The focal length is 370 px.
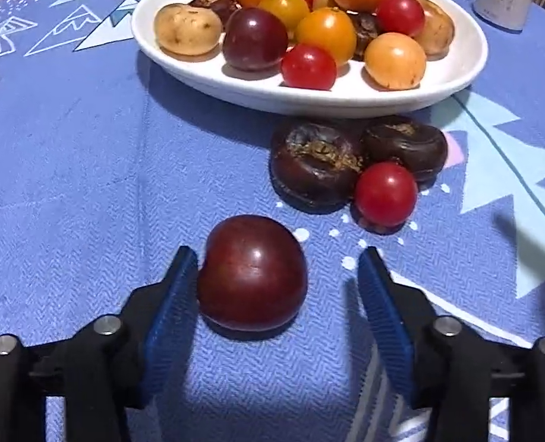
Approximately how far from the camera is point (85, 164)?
17.6 cm

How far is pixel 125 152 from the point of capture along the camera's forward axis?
18.0 cm

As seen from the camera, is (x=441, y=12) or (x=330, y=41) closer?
(x=330, y=41)

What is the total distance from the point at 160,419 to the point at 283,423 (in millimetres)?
42

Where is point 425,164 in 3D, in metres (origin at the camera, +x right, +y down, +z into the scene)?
(0.068, -0.024, 0.152)

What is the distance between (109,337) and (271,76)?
0.178m

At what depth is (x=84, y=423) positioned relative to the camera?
0.052m

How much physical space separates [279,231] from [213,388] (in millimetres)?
61

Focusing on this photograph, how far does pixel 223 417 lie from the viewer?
0.112m

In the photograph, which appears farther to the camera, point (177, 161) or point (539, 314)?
point (177, 161)

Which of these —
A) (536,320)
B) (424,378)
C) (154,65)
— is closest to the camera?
(424,378)

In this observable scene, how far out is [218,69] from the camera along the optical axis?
211 millimetres

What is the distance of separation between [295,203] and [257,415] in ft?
0.304

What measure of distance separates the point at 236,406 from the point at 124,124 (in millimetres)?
160

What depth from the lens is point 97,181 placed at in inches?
6.65

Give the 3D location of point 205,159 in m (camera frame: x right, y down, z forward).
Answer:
(-0.033, -0.030, 0.178)

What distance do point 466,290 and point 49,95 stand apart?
0.916 feet

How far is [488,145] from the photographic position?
190 mm

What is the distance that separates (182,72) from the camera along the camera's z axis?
0.534 ft

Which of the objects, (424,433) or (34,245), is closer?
(424,433)

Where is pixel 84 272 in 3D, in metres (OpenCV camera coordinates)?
(-0.080, 0.024, 0.141)

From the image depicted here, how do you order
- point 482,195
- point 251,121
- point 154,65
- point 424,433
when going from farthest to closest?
point 154,65
point 251,121
point 482,195
point 424,433

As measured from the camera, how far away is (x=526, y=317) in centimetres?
12.9
